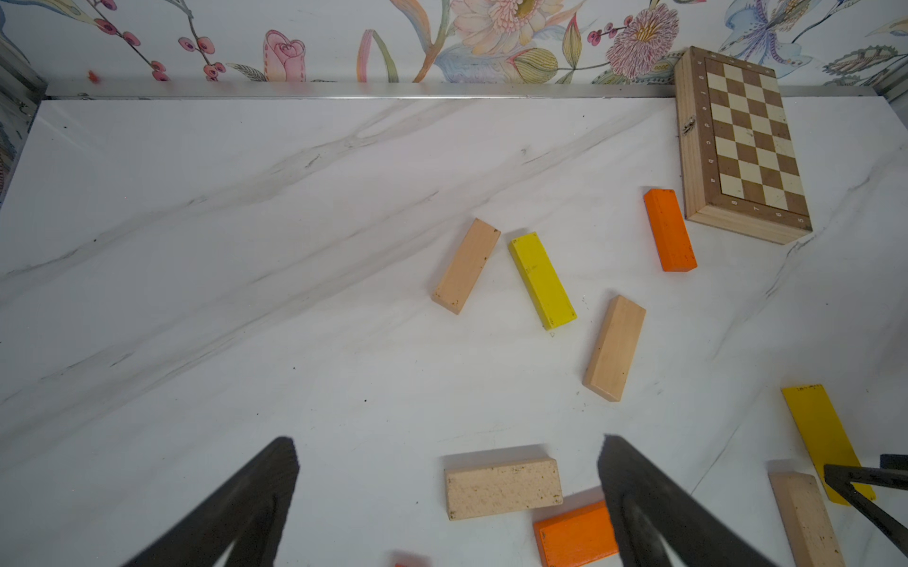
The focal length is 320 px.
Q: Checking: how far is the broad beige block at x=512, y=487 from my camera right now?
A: Approximately 24.2cm.
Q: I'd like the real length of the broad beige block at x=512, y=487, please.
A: Approximately 8.8cm.
